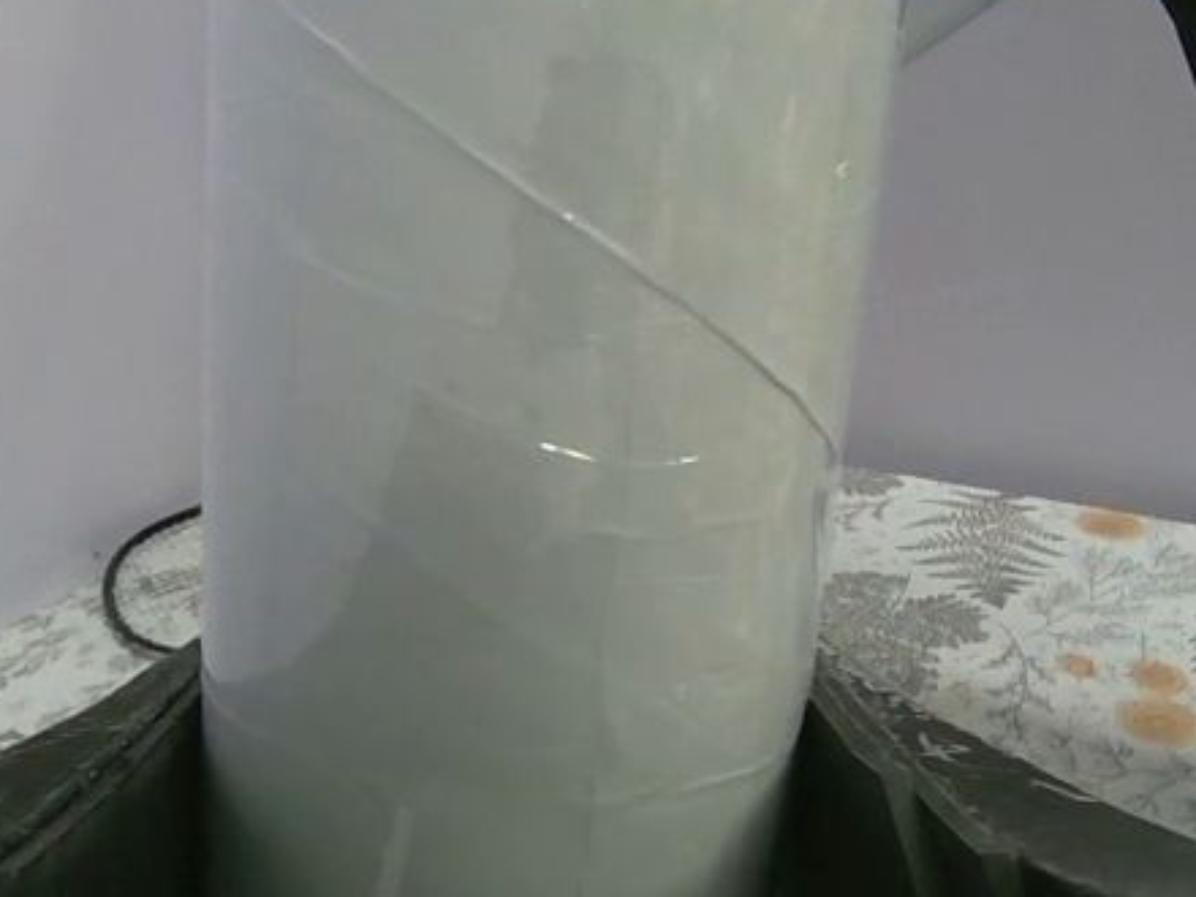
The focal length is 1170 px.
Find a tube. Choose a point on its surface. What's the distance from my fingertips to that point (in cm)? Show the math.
Where the fingertips would meet: pixel (513, 647), depth ~ 14.9 cm
Tube: pixel (553, 25), depth ~ 7.6 cm
Forward = object depth - fingertip depth = 7.6 - 14.9 = -7.3 cm
Right of the fingertips ~ 0.4 cm
Down from the fingertips ~ -5.0 cm
Total distance = sqrt(forward**2 + right**2 + down**2) = sqrt((-7.3)**2 + 0.4**2 + (-5.0)**2) = 8.9 cm
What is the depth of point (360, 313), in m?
0.083
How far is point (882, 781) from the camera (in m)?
0.092
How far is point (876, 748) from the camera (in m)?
0.099
